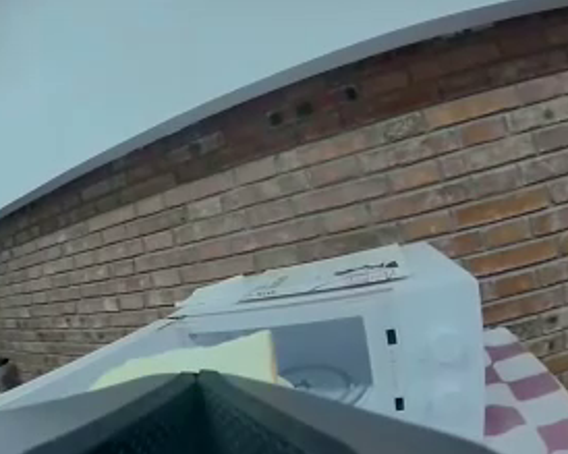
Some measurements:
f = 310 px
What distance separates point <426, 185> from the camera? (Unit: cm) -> Its depth is about 73.3 centimetres.
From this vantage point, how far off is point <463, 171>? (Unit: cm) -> The depth is 71.1 centimetres.
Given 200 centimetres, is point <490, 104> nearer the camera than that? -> yes
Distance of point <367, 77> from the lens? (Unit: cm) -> Estimated at 73.8 centimetres.
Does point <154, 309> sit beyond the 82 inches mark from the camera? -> no
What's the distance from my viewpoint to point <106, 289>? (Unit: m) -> I'd say 0.988 metres.
